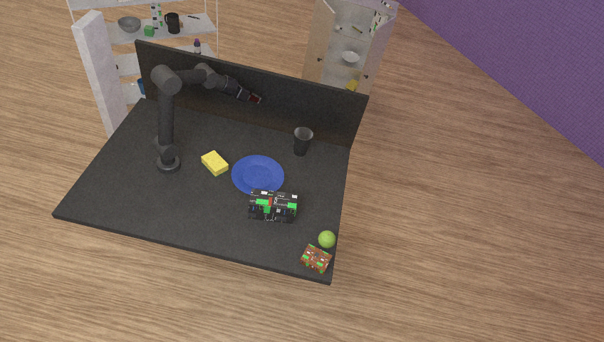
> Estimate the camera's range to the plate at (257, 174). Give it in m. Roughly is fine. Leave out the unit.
1.5
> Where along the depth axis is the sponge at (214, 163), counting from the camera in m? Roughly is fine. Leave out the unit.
1.4
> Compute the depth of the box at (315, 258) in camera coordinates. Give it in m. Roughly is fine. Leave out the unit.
1.3
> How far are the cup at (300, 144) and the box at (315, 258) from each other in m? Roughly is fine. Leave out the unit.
0.5
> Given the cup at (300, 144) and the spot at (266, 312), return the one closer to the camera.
cup at (300, 144)
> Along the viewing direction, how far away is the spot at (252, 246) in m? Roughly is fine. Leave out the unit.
1.3
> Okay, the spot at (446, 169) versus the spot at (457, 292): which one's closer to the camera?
spot at (457, 292)
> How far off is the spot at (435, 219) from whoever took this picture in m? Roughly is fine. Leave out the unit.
2.3
